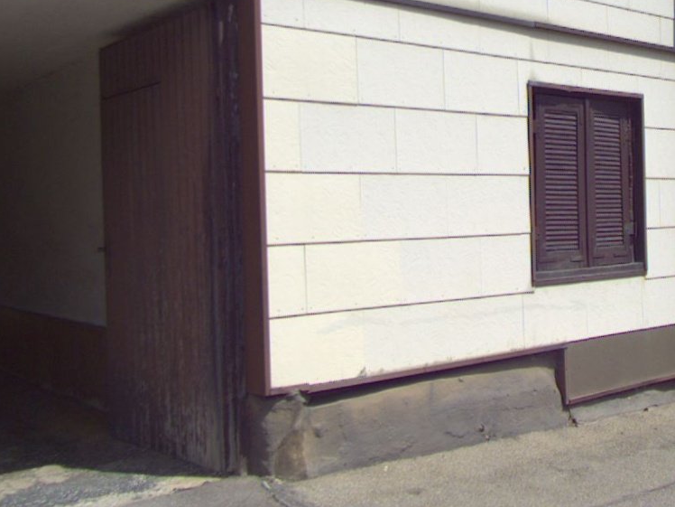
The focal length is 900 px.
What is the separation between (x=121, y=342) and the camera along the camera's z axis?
5596 mm

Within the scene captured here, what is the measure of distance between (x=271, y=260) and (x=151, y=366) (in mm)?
1239

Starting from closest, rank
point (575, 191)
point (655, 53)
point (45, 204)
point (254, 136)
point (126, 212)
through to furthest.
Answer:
point (254, 136)
point (126, 212)
point (575, 191)
point (655, 53)
point (45, 204)

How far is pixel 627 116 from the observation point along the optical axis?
615cm

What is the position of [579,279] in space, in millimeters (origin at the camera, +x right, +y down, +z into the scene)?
(1617, 171, 5827)

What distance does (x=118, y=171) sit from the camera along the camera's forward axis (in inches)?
217

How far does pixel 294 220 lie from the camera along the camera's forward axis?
4.58 metres

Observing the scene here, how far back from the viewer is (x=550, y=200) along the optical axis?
5.62 m

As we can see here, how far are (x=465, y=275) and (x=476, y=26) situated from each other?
1.43 metres

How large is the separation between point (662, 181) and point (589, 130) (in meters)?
0.85

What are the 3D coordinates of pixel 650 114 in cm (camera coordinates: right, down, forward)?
(226, -97, 622)

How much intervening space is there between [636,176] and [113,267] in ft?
11.6

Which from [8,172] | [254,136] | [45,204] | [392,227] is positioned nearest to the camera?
[254,136]

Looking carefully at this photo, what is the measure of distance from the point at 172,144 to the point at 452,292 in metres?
1.74

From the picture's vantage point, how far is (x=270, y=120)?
452cm

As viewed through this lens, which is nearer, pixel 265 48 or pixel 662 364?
pixel 265 48

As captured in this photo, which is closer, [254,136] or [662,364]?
[254,136]

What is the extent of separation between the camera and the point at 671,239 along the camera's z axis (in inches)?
251

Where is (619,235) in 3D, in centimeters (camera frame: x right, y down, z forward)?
(196, -12, 603)

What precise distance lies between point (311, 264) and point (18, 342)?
4503 mm

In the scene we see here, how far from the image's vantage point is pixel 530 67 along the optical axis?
5.53 metres

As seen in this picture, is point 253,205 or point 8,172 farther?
point 8,172

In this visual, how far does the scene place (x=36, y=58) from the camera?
6.62 meters
